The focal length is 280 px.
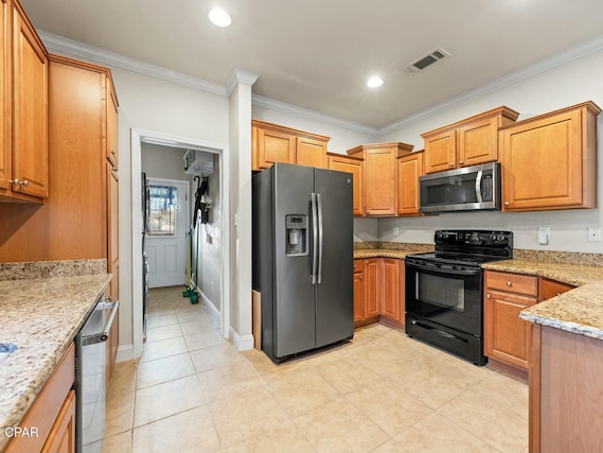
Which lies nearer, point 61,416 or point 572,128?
point 61,416

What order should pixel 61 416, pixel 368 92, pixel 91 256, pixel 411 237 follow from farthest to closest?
pixel 411 237 > pixel 368 92 > pixel 91 256 > pixel 61 416

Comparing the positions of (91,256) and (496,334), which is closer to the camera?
(91,256)

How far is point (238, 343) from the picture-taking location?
9.08 ft

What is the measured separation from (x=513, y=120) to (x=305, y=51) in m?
2.10

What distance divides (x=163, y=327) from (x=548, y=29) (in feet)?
15.2

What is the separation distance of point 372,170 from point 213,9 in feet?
8.08

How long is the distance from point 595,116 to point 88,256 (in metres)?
4.04

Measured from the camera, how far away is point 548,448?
108 centimetres

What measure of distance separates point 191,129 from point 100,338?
2.15 metres

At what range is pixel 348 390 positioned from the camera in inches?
83.1

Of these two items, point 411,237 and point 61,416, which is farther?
point 411,237

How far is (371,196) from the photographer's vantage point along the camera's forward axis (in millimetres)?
3732

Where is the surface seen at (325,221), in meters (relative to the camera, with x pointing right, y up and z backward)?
(0.24, 0.05, -2.76)

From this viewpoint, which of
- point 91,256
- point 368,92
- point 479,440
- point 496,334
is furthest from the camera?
point 368,92

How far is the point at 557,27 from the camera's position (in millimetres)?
2152

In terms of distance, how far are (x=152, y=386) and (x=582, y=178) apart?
3.66 m

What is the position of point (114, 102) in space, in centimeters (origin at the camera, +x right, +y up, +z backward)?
(-152, 101, -229)

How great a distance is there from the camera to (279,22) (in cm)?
210

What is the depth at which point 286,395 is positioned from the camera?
6.75 ft

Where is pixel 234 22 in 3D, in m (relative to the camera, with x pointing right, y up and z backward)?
(-0.50, 1.51, -2.10)

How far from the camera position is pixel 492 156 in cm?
265

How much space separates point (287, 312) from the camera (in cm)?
255
